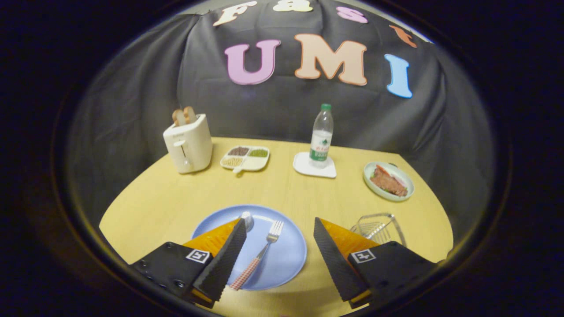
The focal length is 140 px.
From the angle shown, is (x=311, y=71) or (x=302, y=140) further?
(x=302, y=140)

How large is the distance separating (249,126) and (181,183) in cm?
44.2

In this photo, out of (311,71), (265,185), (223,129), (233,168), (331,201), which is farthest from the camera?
(223,129)

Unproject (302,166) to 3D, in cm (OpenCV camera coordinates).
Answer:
(5.5, 0.9, 46.0)

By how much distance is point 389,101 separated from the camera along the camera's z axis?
18.52 inches

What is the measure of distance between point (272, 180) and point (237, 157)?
165 millimetres

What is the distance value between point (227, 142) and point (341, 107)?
541 millimetres

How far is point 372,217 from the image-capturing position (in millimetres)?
277

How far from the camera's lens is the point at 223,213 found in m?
0.262

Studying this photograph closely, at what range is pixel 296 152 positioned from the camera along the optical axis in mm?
552

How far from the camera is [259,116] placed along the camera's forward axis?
2.066ft

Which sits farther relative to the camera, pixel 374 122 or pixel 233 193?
pixel 374 122

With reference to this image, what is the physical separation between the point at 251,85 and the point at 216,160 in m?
0.403

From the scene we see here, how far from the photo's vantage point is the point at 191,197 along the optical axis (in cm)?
31.7

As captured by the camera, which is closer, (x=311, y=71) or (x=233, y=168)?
(x=233, y=168)

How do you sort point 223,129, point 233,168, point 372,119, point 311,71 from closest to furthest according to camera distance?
point 233,168, point 311,71, point 372,119, point 223,129

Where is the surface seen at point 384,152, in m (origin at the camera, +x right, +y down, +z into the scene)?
(0.494, -0.064, 0.593)

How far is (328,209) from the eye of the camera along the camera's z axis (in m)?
0.311

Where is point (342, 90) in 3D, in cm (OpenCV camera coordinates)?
(24.1, -35.6, 49.8)

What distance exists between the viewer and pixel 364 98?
49.9 cm

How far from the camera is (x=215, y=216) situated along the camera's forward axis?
250 mm

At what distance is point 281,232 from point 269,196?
0.389 feet

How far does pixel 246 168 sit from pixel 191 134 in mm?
207
